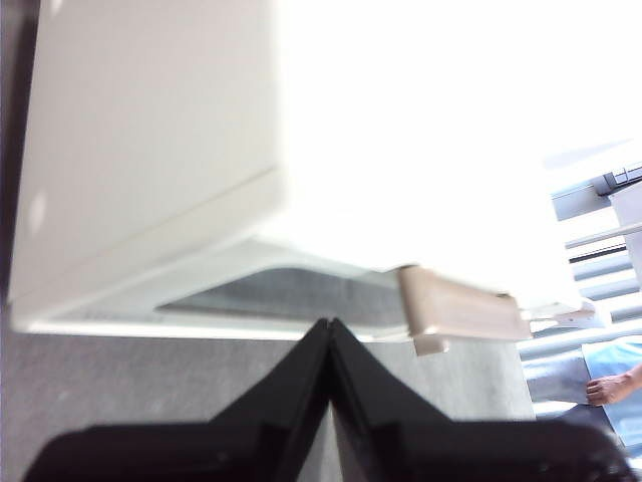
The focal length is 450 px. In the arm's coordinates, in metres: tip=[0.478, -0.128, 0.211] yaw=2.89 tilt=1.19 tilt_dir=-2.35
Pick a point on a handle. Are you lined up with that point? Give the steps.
Handle: pixel (456, 310)
Spot straight below the gripper: (30, 436)
Error right in the image ~ 0.079 m
Error up in the image ~ 0.038 m
Image right, in the arm's axes = (cos(yaw), sin(yaw)) = (cos(2.89), sin(2.89)) = (-0.969, 0.249)
Image up, in the arm's axes = (-sin(yaw), cos(yaw)) = (-0.249, -0.969)
Move = error right * image right + error up * image up = 0.079 * (-0.969, 0.249) + 0.038 * (-0.249, -0.969) = (-0.086, -0.017) m
Goal = tip + move = (0.478, -0.128) + (-0.086, -0.017) = (0.392, -0.145) m
Length of the move = sqrt((-0.086)**2 + (-0.017)**2) = 0.088 m
Lined up (within 0.02 m)? 0.088 >= 0.02, so no
